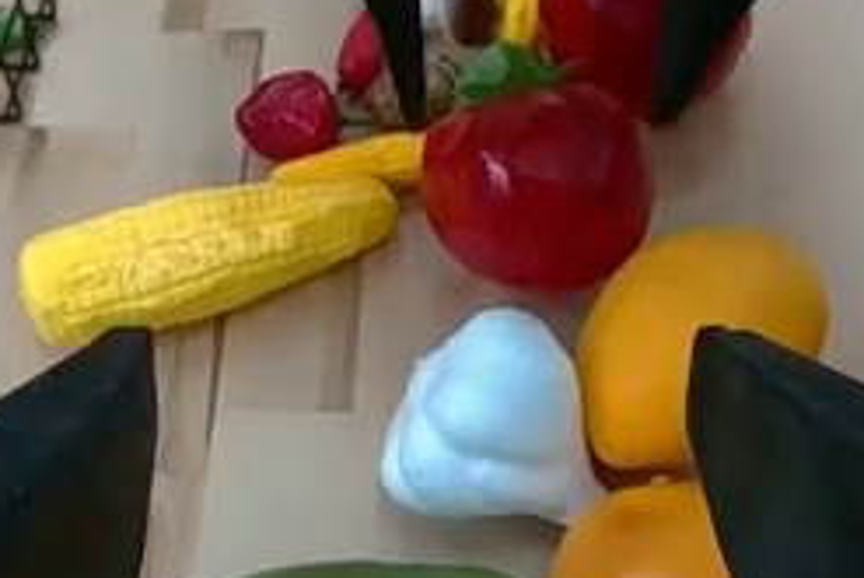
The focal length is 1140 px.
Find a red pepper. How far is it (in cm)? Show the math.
Pixel: (288, 113)
Opposite edges: (239, 131), (333, 102)
Apparent size = sqrt((333 - 239)^2 + (131 - 102)^2) = 98 px
Real size ≈ 3.4 cm
Depth = focal length * real size / apparent size = 1140 * 3.4 / 98 = 39.6 cm
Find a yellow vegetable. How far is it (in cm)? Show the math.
Pixel: (180, 257)
Opposite edges: (27, 302), (394, 200)
Apparent size = sqrt((394 - 27)^2 + (302 - 200)^2) = 381 px
Real size ≈ 11.9 cm
Depth = focal length * real size / apparent size = 1140 * 11.9 / 381 = 35.6 cm
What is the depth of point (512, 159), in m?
0.316
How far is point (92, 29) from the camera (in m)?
0.450
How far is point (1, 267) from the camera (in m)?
0.394
